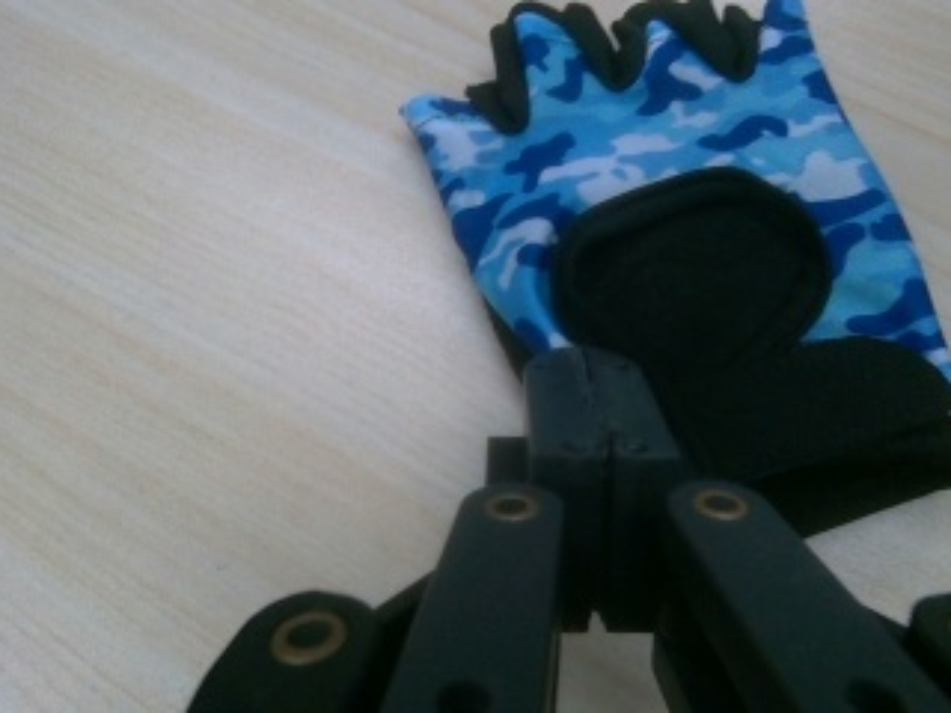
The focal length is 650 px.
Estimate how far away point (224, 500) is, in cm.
12.6
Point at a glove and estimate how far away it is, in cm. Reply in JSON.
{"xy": [682, 230], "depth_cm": 13.7}
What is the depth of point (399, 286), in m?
0.138
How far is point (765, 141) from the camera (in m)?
0.143
